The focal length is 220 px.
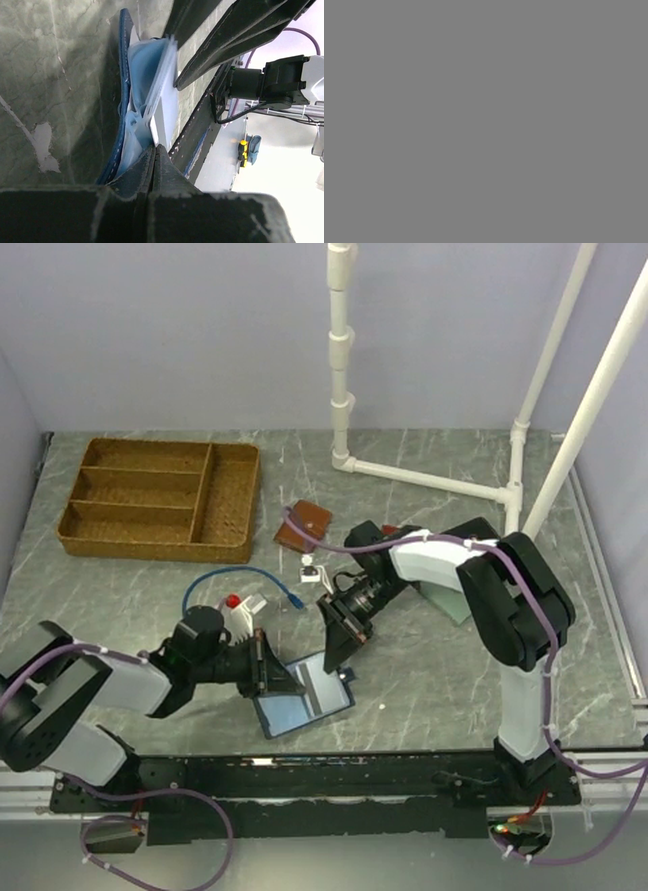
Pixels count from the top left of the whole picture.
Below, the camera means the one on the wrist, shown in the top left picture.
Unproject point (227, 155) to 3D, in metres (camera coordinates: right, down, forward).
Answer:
(0.186, 0.097, 0.617)

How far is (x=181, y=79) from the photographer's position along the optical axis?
148mm

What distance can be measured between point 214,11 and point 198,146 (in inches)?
8.36

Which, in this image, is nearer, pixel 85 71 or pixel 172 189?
pixel 172 189

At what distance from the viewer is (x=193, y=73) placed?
5.67 inches

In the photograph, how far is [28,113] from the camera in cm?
11.1

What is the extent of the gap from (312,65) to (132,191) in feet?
1.259

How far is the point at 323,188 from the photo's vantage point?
79.9cm

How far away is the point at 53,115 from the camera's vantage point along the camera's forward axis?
124 millimetres

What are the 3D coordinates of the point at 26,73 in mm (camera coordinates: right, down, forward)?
(-66, -23, 107)

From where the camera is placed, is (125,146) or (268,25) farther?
(268,25)

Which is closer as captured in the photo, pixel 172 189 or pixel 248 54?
pixel 172 189

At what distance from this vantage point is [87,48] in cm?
13.7

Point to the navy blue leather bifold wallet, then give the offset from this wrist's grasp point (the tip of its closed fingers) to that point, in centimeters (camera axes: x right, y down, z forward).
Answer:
[126, 91], offset (-1.7, -3.5, -2.6)

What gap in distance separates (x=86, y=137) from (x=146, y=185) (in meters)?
0.082

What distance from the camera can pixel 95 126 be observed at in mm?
154

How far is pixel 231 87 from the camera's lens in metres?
0.431
